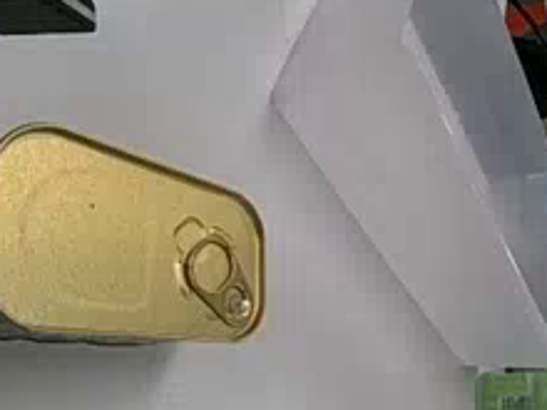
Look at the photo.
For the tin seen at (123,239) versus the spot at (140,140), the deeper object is the spot at (140,140).
